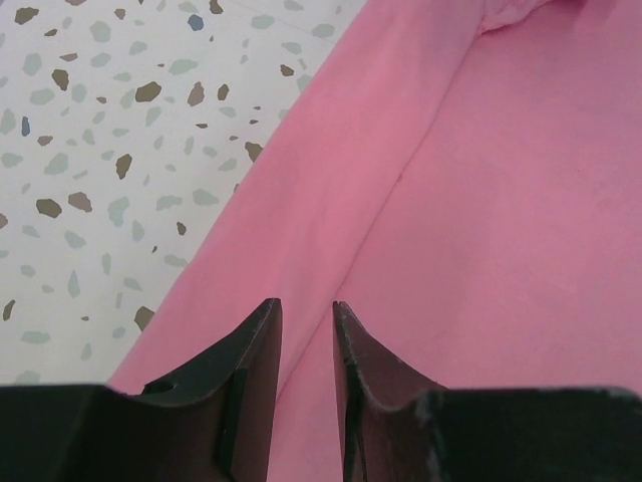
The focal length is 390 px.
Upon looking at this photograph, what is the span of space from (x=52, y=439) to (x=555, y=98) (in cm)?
35.8

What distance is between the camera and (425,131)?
292mm

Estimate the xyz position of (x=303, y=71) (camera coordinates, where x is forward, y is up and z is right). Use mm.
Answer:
(306, 135, -19)

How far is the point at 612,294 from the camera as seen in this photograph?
0.268m

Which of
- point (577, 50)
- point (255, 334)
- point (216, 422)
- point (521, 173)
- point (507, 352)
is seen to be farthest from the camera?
point (577, 50)

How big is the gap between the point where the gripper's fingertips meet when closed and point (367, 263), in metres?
0.130

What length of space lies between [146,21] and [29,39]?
9.4 centimetres

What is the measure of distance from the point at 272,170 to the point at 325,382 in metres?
0.151

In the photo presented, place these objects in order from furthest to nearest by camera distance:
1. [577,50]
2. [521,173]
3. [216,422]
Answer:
[577,50], [521,173], [216,422]

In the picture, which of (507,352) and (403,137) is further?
(403,137)

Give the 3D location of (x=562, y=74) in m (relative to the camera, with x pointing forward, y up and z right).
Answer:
(0.304, 0.133, 0.185)

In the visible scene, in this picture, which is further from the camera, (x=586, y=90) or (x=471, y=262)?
(x=586, y=90)

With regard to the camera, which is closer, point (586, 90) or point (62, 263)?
point (62, 263)

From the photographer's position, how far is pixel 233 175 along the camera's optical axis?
28.7 centimetres

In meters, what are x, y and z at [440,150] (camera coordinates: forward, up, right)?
(0.290, 0.070, 0.084)

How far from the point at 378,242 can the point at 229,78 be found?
6.81 inches

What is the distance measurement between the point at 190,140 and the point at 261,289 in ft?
0.414

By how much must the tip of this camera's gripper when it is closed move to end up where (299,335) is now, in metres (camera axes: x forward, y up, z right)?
(0.113, -0.037, -0.011)

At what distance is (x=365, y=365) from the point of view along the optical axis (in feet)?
0.280

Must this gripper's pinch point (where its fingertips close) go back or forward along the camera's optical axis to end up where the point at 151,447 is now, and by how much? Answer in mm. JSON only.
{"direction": "back", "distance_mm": 103}

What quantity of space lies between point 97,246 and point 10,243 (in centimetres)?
6.3

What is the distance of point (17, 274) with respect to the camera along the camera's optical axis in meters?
0.271

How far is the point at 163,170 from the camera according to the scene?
288 mm

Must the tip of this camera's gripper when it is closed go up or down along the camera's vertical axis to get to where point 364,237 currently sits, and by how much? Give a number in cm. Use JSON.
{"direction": "up", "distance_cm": 2.9}

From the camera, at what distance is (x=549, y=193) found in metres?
0.283

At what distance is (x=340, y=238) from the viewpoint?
0.275m

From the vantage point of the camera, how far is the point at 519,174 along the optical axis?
0.286m
